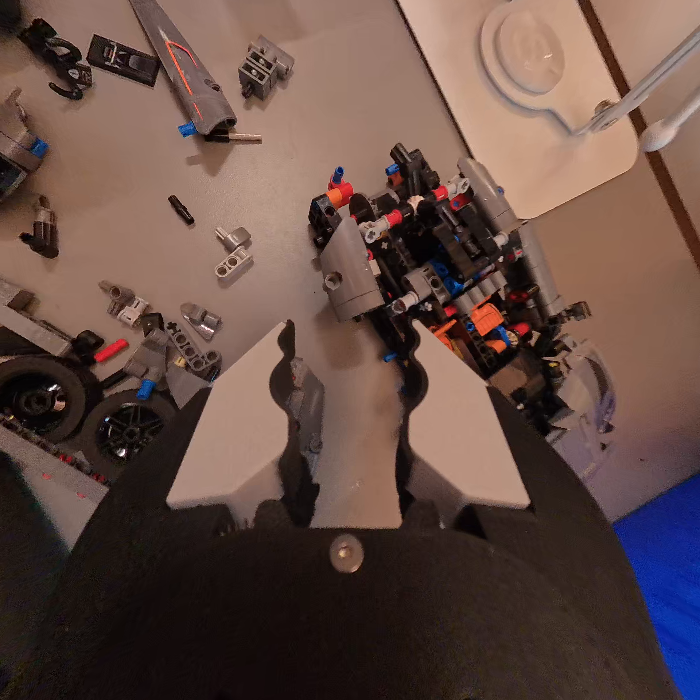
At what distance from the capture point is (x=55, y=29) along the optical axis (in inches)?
6.23

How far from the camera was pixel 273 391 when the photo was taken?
0.300 ft

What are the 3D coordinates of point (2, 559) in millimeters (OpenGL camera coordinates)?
(-147, -88, -124)

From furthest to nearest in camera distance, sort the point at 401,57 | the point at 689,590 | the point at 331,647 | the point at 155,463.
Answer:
the point at 401,57
the point at 689,590
the point at 155,463
the point at 331,647

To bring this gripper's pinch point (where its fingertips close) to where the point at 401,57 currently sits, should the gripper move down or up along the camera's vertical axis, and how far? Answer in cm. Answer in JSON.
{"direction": "up", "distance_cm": 19.5}

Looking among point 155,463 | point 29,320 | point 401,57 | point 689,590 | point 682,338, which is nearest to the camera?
point 155,463

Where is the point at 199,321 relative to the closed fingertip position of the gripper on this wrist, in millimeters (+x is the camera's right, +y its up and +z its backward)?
(-83, 1, -10)

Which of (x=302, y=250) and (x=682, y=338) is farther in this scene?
(x=682, y=338)

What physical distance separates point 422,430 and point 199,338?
14.0 cm

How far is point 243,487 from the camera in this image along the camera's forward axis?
0.063m

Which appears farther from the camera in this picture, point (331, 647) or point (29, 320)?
point (29, 320)

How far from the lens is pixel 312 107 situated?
191 mm

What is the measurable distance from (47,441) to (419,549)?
0.560 ft

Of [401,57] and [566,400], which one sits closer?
[566,400]

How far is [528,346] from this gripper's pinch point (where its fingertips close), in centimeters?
11.3

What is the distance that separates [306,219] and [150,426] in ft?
0.478

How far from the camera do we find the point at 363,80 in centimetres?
20.1

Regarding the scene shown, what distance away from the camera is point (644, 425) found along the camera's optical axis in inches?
9.50

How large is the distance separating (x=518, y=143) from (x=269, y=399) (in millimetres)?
272

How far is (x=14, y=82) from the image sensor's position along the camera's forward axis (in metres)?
0.152

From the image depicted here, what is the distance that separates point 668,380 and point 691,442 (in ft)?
0.187

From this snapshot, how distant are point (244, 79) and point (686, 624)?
37.1 centimetres

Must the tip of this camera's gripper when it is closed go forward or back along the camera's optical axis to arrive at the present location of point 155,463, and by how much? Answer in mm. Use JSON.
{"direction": "back", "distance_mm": 85}

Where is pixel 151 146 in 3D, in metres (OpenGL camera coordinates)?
(-0.112, 0.115, -0.166)

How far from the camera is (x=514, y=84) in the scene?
22.3cm

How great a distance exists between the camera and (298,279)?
0.182 m

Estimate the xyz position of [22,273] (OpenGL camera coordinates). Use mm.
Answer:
(-164, 38, -147)
